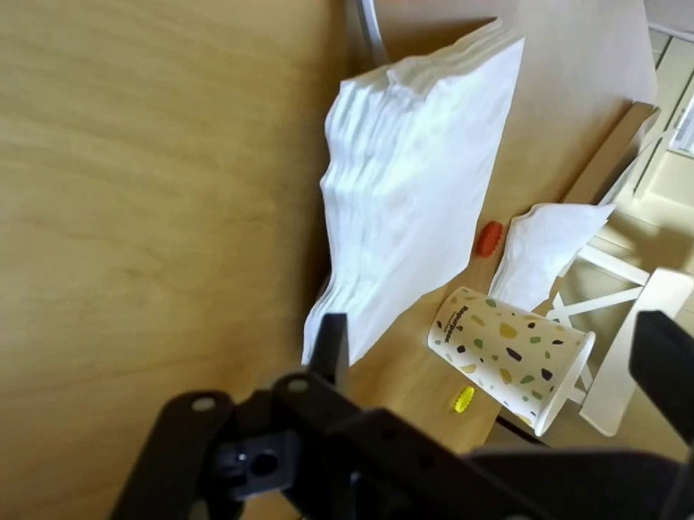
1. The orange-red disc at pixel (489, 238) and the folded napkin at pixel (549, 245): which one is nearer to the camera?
The orange-red disc.
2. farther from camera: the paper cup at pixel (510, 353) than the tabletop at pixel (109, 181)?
yes
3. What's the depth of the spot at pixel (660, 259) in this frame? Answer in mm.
Depth: 1348 millimetres.
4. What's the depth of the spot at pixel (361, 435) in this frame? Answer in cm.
Roughly 9.0 centimetres.
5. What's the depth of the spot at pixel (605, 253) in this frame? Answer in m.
Roughly 1.284 metres from the viewpoint.
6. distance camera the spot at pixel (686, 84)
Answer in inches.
Depth: 51.0 inches.
